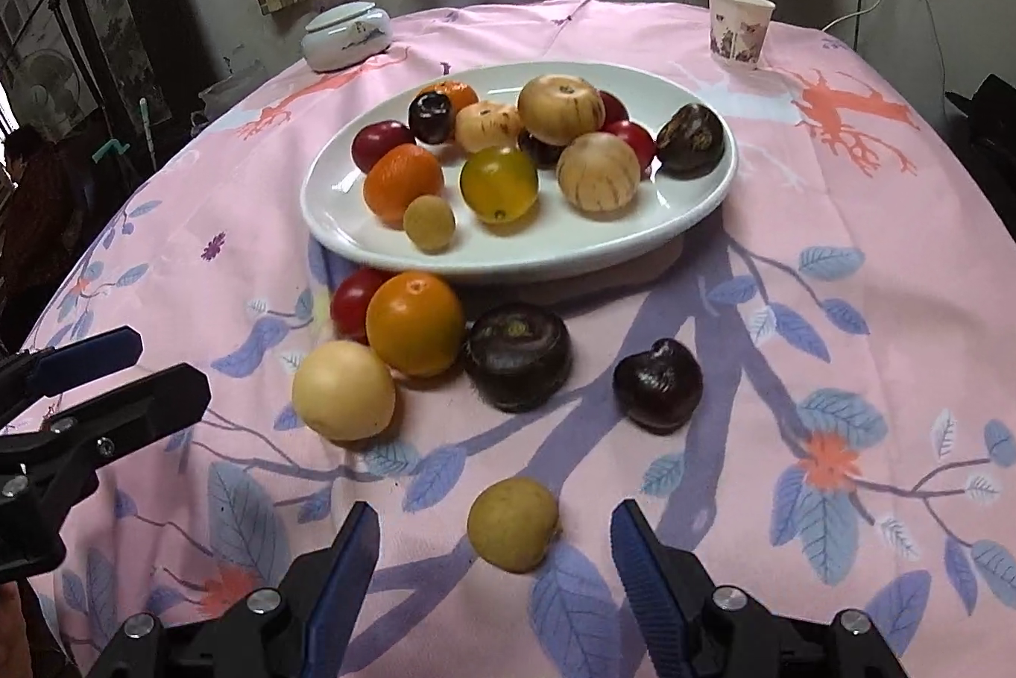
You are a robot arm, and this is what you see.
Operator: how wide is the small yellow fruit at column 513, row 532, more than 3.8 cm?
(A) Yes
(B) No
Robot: B
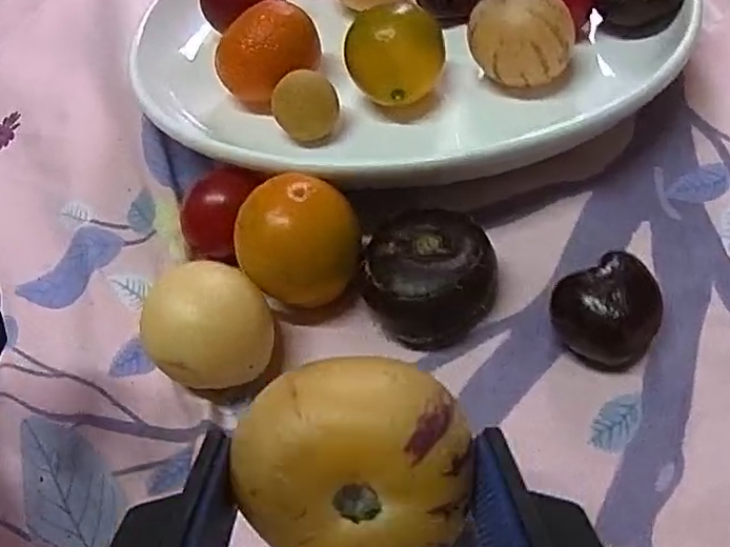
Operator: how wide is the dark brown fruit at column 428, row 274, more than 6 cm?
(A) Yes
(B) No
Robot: B
